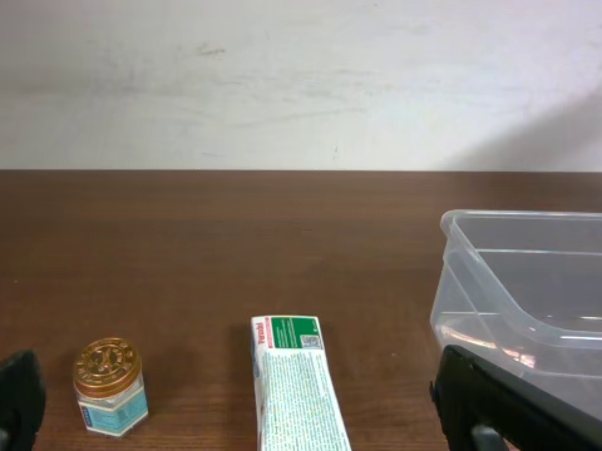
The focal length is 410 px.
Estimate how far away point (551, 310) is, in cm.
34.9
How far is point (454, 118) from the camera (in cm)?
59.1
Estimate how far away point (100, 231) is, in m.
0.475
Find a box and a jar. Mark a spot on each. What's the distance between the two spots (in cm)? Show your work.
Box: pixel (297, 383), depth ≈ 25.6 cm
Jar: pixel (109, 385), depth ≈ 23.7 cm
Difference in the image plane ≈ 11.3 cm
Depth difference = 25.6 - 23.7 = 1.9 cm
Straight-line distance = √(difference in the image plane² + depth difference²) = √(11.3² + 1.9²) = 11.5 cm
